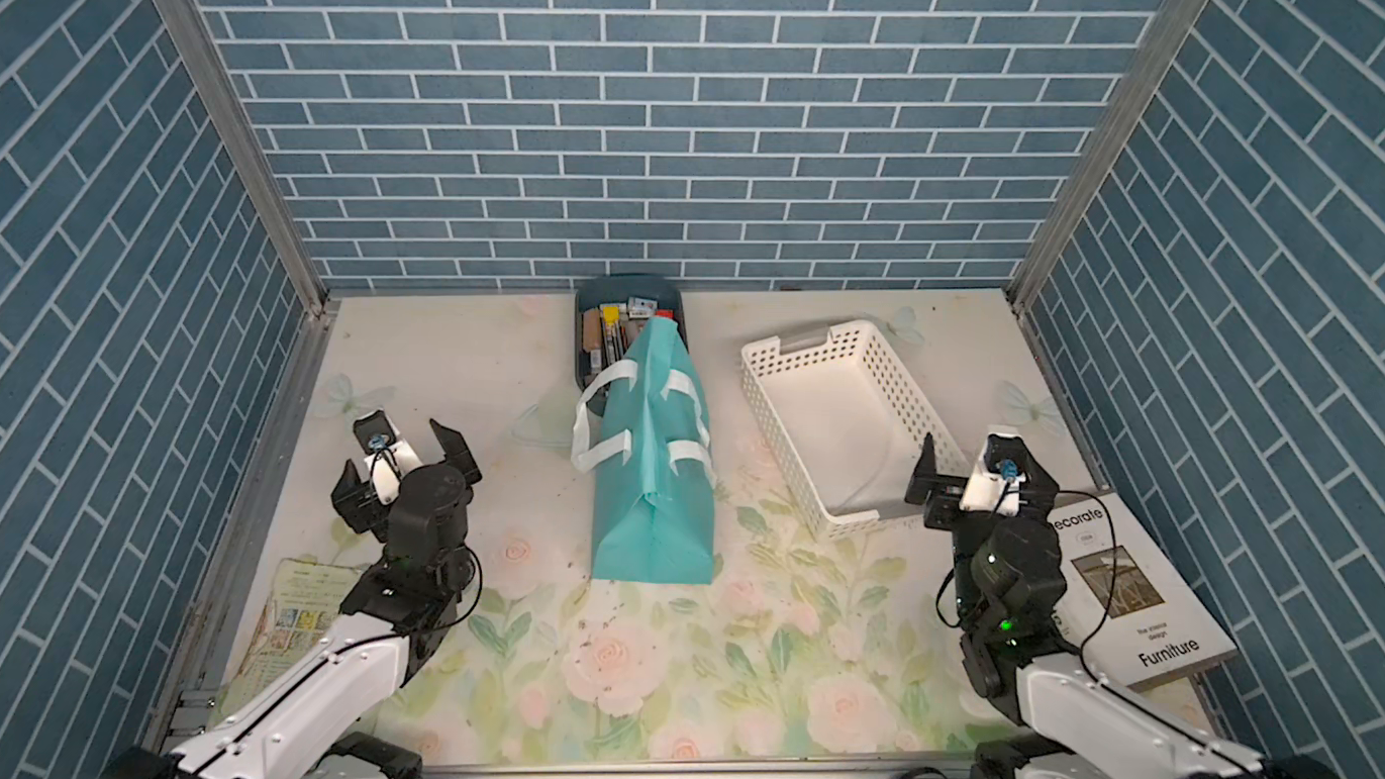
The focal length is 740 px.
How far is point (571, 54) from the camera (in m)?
0.955
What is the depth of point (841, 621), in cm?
89.2
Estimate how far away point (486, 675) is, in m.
0.851
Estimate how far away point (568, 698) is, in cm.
83.2
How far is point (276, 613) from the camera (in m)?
0.889
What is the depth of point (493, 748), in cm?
80.2
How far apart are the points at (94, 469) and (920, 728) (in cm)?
91.9
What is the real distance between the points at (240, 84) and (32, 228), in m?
0.377
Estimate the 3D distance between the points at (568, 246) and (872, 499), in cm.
60.4
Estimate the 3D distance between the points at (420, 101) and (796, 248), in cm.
60.8
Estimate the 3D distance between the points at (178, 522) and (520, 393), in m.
0.457
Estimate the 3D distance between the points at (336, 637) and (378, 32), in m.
0.725
